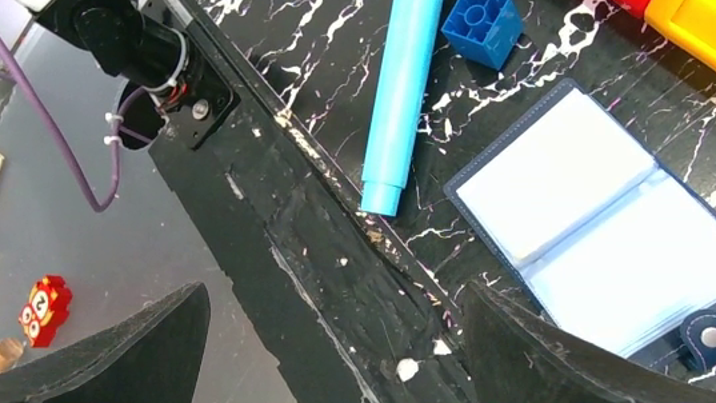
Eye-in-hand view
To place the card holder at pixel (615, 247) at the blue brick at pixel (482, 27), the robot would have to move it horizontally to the left in the image.
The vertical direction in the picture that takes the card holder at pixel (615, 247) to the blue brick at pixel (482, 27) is up.
